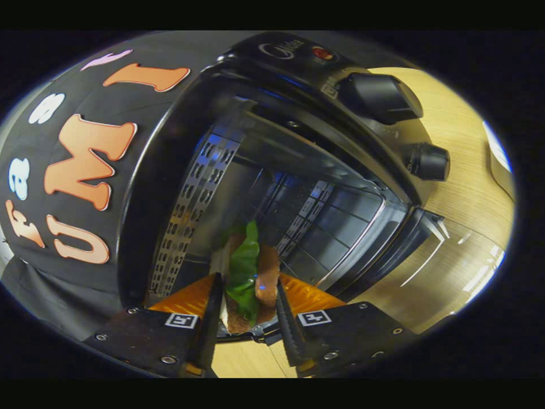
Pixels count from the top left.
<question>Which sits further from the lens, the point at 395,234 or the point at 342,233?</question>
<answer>The point at 342,233.</answer>
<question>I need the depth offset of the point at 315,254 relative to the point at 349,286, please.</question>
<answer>About 56 millimetres.</answer>
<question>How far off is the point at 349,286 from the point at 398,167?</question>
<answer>About 139 millimetres.</answer>
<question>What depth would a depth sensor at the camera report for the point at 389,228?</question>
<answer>About 149 millimetres.</answer>
